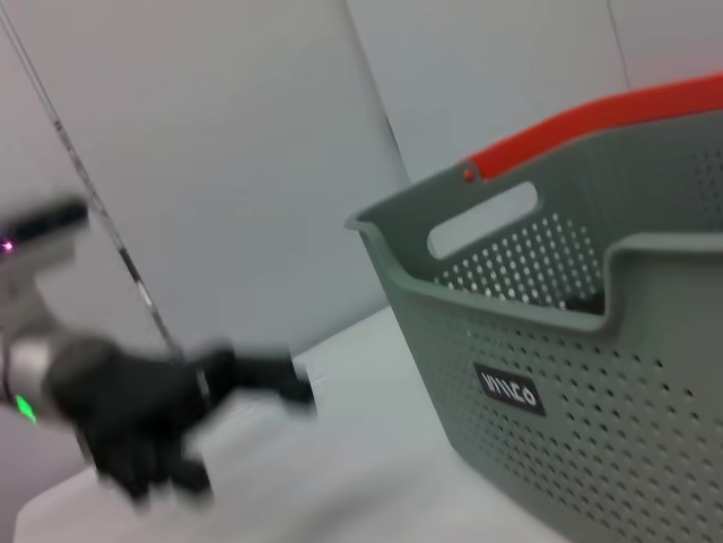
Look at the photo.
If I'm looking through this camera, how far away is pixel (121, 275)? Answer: about 81.3 centimeters
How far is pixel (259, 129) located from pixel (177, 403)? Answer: about 51.0 centimeters
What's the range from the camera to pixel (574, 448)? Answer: about 33.6 centimeters
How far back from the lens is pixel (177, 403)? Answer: about 40.6 centimeters
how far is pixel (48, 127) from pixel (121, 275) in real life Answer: about 18.2 centimeters
